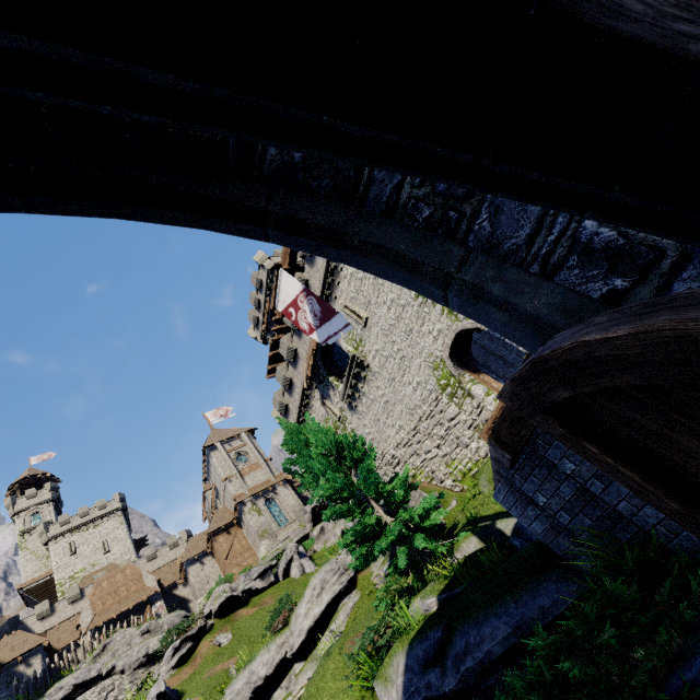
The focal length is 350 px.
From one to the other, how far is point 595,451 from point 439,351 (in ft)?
56.9

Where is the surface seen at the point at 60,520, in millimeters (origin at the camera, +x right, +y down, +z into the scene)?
(-46520, 27349, 56281)

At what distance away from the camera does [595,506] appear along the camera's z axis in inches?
190

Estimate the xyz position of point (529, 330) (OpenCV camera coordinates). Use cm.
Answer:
(113, -12, 219)

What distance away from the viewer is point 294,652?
14.5 metres

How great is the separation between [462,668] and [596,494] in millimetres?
4302

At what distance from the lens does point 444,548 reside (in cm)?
1158

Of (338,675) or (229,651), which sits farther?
(229,651)

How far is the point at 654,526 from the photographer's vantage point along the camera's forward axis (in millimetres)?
4125

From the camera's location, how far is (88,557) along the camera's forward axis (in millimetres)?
53750

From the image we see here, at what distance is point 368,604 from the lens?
13875 mm

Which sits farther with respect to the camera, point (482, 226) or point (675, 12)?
point (482, 226)

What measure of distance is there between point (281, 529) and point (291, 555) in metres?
10.4

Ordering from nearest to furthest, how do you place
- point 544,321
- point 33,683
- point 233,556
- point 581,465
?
1. point 544,321
2. point 581,465
3. point 33,683
4. point 233,556

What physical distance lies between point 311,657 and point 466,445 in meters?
11.3

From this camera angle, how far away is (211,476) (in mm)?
44969

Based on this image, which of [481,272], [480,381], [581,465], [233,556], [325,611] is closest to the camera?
[481,272]

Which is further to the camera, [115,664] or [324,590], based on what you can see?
[115,664]

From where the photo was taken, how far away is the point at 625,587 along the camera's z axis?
152 inches

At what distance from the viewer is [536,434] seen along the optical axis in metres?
4.95

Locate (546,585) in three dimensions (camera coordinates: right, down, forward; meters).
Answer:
(3.34, 4.01, 5.95)

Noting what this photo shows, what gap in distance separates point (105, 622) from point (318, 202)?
46.1 metres

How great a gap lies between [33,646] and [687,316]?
47.7m
